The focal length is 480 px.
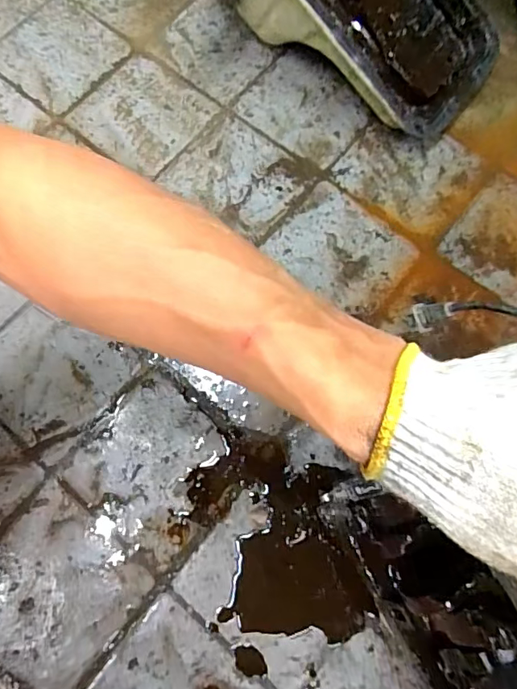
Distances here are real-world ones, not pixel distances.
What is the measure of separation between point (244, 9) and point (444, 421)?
59.6cm

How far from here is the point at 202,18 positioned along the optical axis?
642mm

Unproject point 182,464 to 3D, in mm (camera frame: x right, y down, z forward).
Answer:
(-82, 123, 493)

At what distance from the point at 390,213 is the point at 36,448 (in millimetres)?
483

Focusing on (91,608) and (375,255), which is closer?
(91,608)

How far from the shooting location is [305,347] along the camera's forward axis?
21.7cm

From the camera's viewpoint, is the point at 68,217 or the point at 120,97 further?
the point at 120,97

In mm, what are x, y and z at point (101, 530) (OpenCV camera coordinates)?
(-159, 184, 466)

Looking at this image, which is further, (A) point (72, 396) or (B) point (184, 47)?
(B) point (184, 47)

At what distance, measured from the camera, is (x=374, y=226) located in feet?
1.931

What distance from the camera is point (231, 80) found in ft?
2.027

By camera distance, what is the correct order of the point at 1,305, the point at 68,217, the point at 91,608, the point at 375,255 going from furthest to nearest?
the point at 375,255 → the point at 1,305 → the point at 91,608 → the point at 68,217

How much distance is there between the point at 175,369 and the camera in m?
0.512

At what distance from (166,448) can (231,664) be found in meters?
0.203

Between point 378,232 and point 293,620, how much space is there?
42.2 centimetres

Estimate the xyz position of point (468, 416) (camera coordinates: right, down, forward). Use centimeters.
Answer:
(8.1, 2.8, 20.6)

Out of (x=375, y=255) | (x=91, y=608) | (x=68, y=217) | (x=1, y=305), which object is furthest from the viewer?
(x=375, y=255)

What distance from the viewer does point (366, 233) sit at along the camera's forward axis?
58.4 centimetres

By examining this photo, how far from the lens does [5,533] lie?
0.453 metres

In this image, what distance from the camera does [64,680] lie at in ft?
1.407

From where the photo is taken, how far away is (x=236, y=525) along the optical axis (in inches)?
19.02

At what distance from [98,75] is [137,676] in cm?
69.0

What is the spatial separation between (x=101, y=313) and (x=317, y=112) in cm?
50.1
